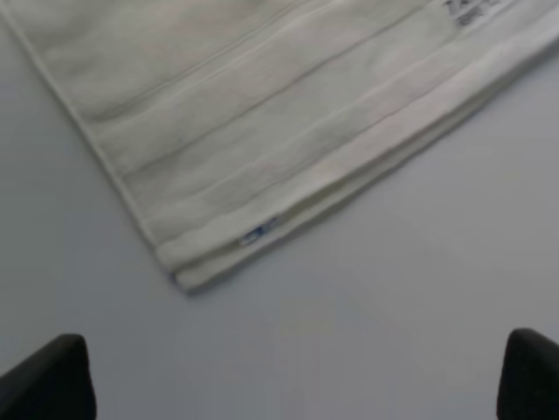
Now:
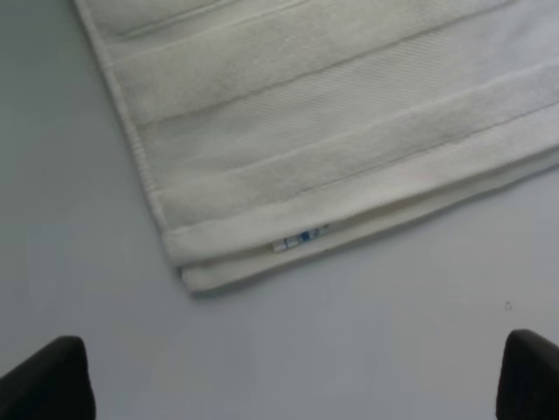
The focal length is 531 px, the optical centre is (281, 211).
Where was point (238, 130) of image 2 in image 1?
[195, 165]
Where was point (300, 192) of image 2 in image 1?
[249, 199]
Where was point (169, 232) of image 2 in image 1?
[158, 247]
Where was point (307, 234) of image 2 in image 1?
[261, 228]
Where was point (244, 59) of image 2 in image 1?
[189, 116]
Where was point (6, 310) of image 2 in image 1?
[44, 339]
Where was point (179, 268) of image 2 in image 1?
[172, 273]
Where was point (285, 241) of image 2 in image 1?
[247, 236]
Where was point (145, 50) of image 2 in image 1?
[119, 124]
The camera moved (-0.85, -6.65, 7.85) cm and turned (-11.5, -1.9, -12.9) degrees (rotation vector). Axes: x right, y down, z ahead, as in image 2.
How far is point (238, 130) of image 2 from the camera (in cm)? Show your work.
In image 1: (195, 165)
Lens distortion: small
Without the rotation = (195, 165) rotated by (11.5, 1.9, 12.9) degrees = (235, 38)
Shift in y = 38 - 130 = -92 px
Pixels from centre = 38 - 211 = -173 px
Depth = (focal length · move down - pixels from centre · move ahead) / shift = (531 · (-6.65) - (-173) · 7.85) / (-92) = (-3531.15 - (-1358.05)) / (-92) = -2173.1 / (-92) = 23.6 cm
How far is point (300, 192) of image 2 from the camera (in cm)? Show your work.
In image 1: (249, 199)
Lens distortion: small
Without the rotation = (249, 199) rotated by (11.5, 1.9, 12.9) degrees = (282, 86)
Shift in y = 86 - 192 = -106 px
Pixels from centre = 86 - 211 = -125 px
Depth = (focal length · move down - pixels from centre · move ahead) / shift = (531 · (-6.65) - (-125) · 7.85) / (-106) = (-3531.15 - (-981.25)) / (-106) = -2549.9 / (-106) = 24.1 cm
